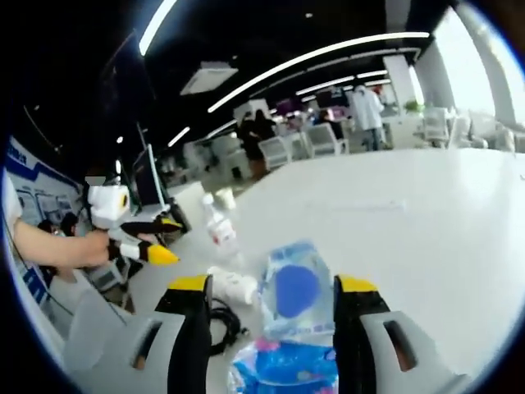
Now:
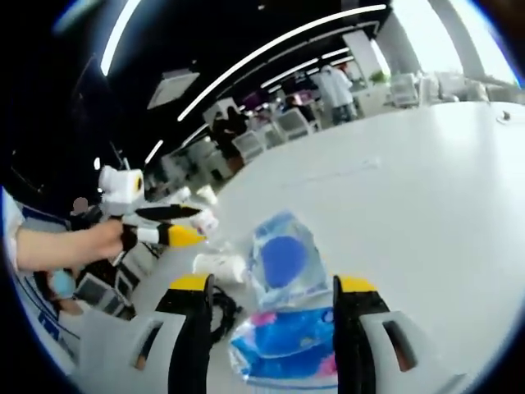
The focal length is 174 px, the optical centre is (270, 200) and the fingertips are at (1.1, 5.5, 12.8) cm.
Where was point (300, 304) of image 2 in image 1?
[306, 339]
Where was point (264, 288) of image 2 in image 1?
[273, 315]
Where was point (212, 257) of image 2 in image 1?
[225, 273]
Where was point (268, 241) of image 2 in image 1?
[284, 267]
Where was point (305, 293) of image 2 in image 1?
[312, 330]
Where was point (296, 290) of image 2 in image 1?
[304, 324]
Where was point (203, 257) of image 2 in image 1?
[217, 271]
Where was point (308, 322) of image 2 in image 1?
[309, 356]
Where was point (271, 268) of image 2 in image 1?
[282, 296]
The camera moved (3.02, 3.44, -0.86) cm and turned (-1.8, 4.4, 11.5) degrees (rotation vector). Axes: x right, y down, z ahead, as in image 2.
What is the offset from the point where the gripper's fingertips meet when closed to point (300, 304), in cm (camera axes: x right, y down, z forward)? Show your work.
Same point in image 1: (306, 339)
Lens distortion: too large to triangulate
Estimated depth ≈ 18.8 cm
Right of the camera ≈ 3.7 cm
Down from the camera ≈ 13.0 cm
From the fingertips = (right, down, depth) - fingertips = (3.7, 13.0, 18.8) - (1.1, 5.5, 12.8) = (2.6, 7.5, 6.0) cm
Between the fingers? no
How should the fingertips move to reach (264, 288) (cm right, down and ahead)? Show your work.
Same point in image 1: (273, 315)
Lens distortion: too large to triangulate
Estimated depth ≈ 24.9 cm
Right of the camera ≈ -1.0 cm
Down from the camera ≈ 13.9 cm
From the fingertips = (right, down, depth) - fingertips = (-1.0, 13.9, 24.9) - (1.1, 5.5, 12.8) = (-2.1, 8.4, 12.1) cm
Between the fingers? no
